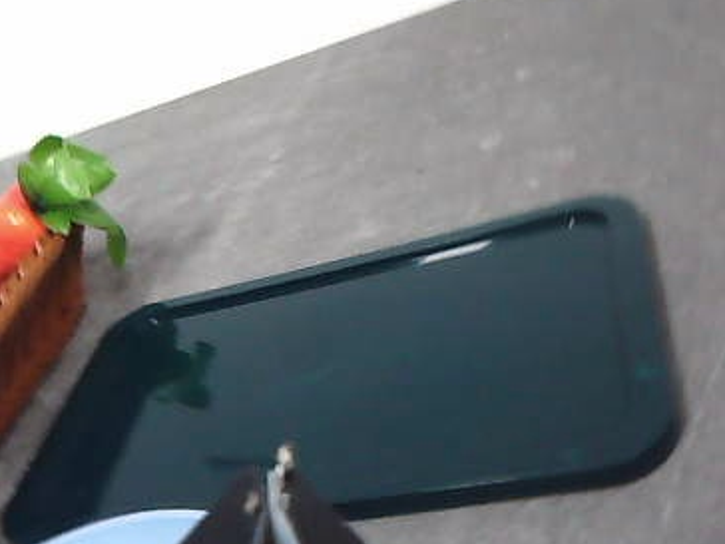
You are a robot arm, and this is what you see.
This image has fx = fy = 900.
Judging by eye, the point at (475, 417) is 32 cm from the camera.
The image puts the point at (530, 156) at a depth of 47 cm.
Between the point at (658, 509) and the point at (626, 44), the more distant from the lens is the point at (626, 44).
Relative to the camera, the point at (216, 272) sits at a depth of 49 cm.
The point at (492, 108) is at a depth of 54 cm.
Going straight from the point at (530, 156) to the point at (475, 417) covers 19 cm.
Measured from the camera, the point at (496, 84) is 56 cm away.
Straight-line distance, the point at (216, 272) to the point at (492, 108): 19 cm.
